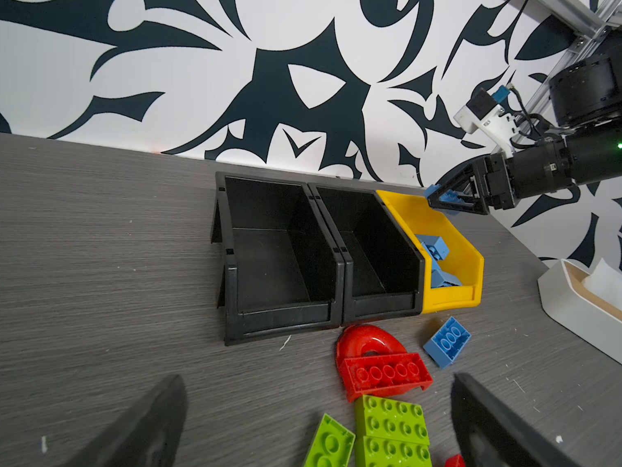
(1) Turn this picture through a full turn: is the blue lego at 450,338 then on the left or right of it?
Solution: right
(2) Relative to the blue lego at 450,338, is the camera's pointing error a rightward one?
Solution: no
